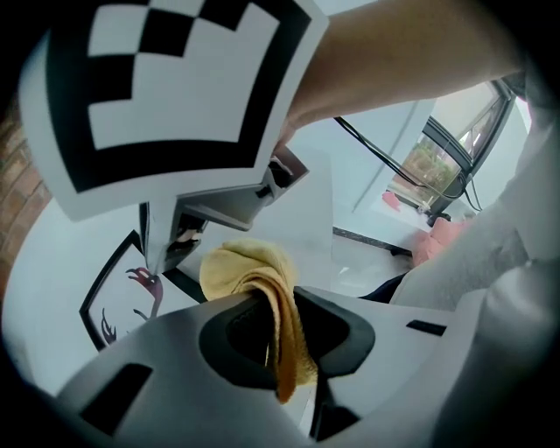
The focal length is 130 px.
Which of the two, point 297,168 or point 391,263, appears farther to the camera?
point 391,263

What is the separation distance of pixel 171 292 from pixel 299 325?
0.127 m

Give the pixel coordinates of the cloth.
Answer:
(246, 268)

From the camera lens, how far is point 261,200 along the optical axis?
88 mm

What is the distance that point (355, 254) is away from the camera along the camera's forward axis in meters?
1.117

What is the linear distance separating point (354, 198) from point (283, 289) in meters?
0.964

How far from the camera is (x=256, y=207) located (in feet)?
0.294

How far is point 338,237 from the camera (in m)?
1.194

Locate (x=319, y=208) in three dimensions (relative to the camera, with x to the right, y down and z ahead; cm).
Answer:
(6.4, -2.4, 21.5)

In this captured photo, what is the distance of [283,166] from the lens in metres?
0.132

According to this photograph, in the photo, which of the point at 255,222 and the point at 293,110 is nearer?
the point at 293,110

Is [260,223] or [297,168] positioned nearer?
[297,168]

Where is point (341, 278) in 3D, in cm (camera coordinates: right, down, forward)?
(49.6, 45.9, 98.5)

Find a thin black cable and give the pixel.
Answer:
(384, 157)

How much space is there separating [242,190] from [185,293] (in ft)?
0.398

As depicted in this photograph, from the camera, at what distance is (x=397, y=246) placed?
43.10 inches

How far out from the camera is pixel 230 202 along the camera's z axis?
6.7 centimetres

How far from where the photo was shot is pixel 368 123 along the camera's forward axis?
1.612ft

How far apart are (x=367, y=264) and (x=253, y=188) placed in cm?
135.7
